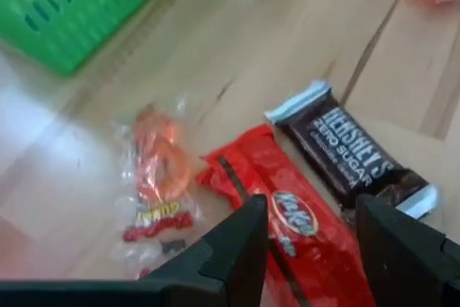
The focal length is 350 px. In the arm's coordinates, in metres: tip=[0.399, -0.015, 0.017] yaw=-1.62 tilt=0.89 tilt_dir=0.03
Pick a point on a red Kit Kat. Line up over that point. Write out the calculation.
Red Kit Kat: at (294, 233)
Where the gripper would land: (314, 219)
Error right in the image ≈ -0.007 m
Error up in the image ≈ -0.004 m
Image right, in the arm's axes = (cos(yaw), sin(yaw)) = (cos(-1.62), sin(-1.62)) = (-0.049, -0.999)
Image up, in the arm's axes = (-sin(yaw), cos(yaw)) = (0.999, -0.049)
Move = error right × image right + error up × image up = -0.007 × (-0.049, -0.999) + (-0.004) × (0.999, -0.049) = (-0.004, 0.007) m
New position = tip + move = (0.399, -0.015) + (-0.004, 0.007) = (0.395, -0.008) m
Distance to move = √((-0.004)² + 0.007²) = 0.008 m
Lined up before moving (within 0.02 m)? 0.008 < 0.02, so yes
